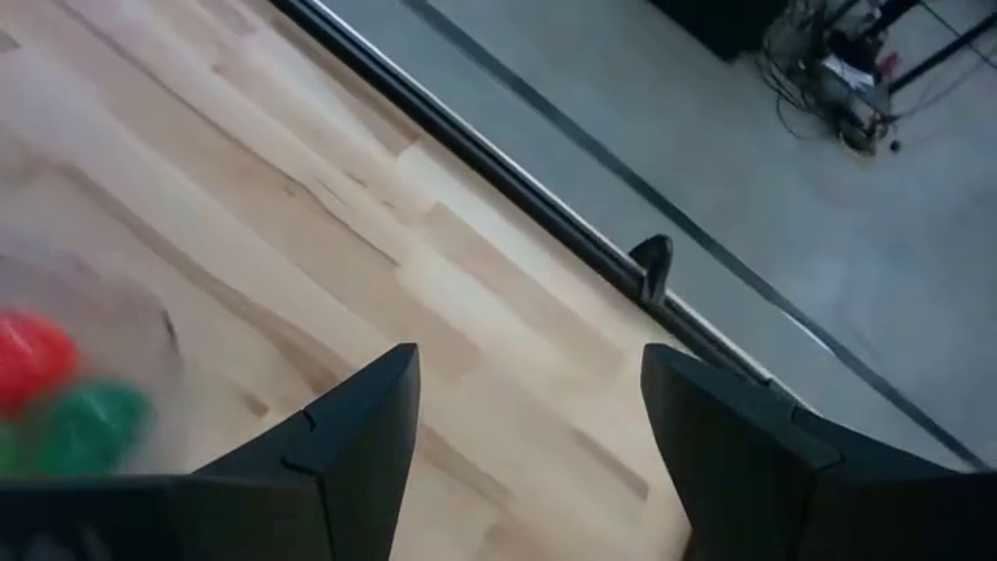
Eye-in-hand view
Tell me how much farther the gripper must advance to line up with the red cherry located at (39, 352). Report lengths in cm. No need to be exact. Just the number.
14
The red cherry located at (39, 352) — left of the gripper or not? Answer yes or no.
Yes.
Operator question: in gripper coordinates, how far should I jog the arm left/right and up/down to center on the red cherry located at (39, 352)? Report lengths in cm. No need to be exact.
left: 26, down: 8
